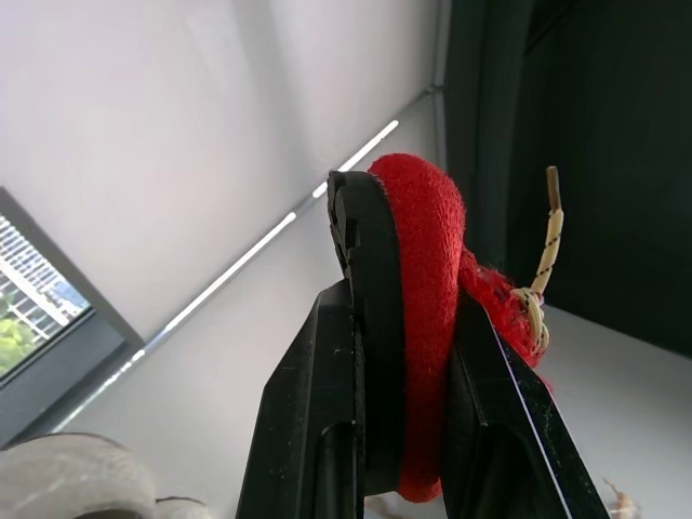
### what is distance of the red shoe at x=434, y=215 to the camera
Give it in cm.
about 7.3 centimetres

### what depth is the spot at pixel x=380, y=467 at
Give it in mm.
about 72 millimetres

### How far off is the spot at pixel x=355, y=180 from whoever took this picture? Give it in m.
about 0.085 metres

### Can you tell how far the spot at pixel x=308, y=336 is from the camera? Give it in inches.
about 2.8 inches

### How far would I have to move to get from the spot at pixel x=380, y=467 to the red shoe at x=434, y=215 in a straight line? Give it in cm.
about 4.4 centimetres

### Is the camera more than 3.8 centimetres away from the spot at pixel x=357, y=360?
yes

